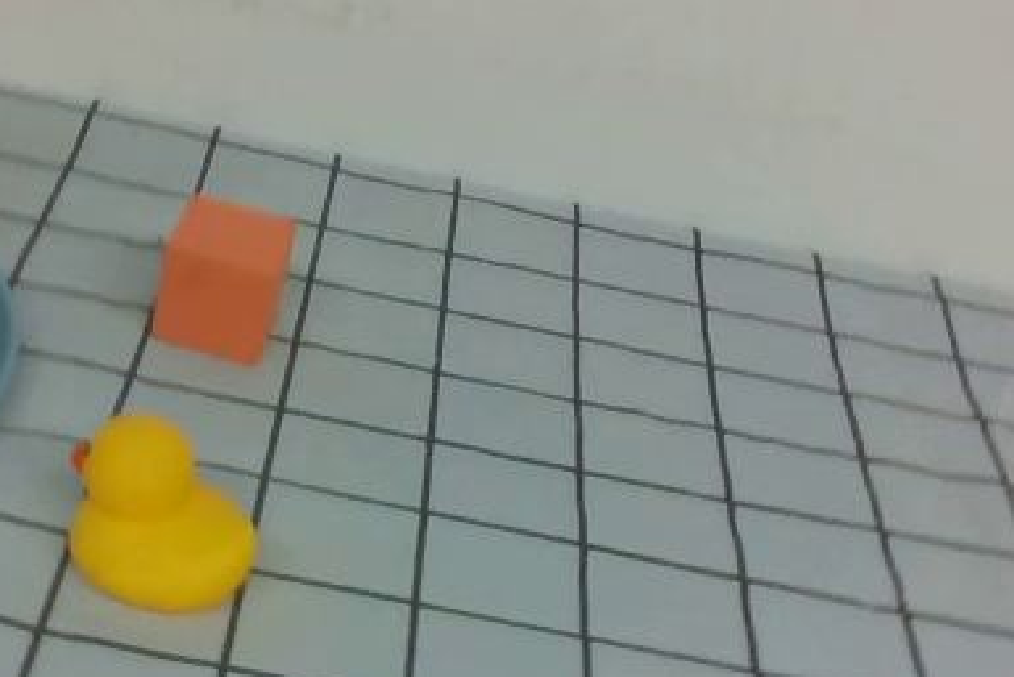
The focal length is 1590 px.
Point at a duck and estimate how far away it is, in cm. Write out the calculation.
Location: (161, 541)
Edge pixels: (87, 442), (211, 607)
Apparent size = √((211 − 87)² + (607 − 442)²) = 206 px
Real size ≈ 5.4 cm
Depth = focal length × real size ÷ apparent size = 1590 × 5.4 ÷ 206 = 41.7 cm
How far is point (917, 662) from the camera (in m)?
0.455
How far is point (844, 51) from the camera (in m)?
0.572
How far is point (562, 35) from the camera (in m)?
0.579
